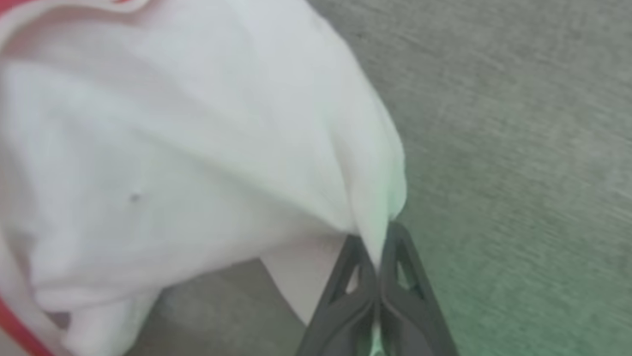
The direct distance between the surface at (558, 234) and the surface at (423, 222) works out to 1.6 inches.
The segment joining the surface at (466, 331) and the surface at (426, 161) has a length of 2.0 inches.
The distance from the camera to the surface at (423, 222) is 5.0 inches.
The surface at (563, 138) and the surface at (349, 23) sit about 3.1 inches from each other.
